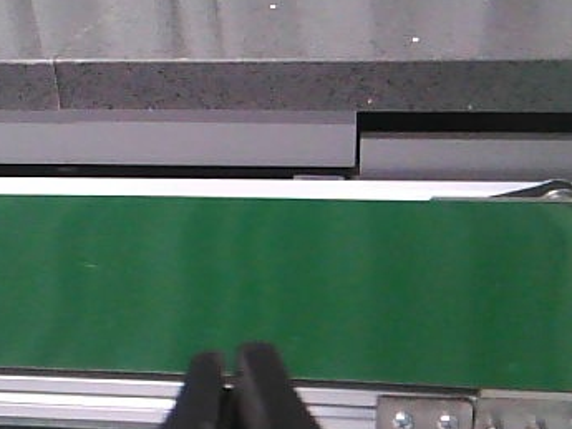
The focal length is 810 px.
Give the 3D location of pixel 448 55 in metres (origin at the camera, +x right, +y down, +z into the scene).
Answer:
(0.113, -0.111, 0.572)

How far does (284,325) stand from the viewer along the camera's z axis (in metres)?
0.331

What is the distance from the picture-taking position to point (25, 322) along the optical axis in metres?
0.335

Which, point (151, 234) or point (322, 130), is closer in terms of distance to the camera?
point (151, 234)

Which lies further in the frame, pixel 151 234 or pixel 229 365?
pixel 151 234

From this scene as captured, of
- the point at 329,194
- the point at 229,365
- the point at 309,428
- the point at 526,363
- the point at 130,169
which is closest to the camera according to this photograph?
the point at 309,428

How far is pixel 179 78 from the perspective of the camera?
1.912 ft

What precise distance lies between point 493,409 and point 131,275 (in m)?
0.165

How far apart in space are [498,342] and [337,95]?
11.74 inches

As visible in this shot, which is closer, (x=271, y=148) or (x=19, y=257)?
(x=19, y=257)

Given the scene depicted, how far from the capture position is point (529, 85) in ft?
1.862

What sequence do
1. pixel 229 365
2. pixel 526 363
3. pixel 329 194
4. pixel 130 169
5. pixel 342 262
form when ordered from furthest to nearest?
pixel 130 169 → pixel 329 194 → pixel 342 262 → pixel 526 363 → pixel 229 365

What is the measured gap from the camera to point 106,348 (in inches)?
12.55

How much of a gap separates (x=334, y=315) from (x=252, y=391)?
0.785 ft

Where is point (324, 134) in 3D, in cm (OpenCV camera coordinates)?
(2.8, -6.0, 60.8)

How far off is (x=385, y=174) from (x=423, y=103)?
0.221ft

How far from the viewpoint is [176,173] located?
63.5 cm

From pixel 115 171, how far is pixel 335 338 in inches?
14.25

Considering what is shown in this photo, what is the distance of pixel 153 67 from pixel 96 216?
19.4 centimetres

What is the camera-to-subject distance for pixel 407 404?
29.2cm

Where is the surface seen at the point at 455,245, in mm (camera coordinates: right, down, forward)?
(78, 15, 385)

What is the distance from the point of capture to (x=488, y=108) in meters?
0.577

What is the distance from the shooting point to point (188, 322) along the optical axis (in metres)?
0.334
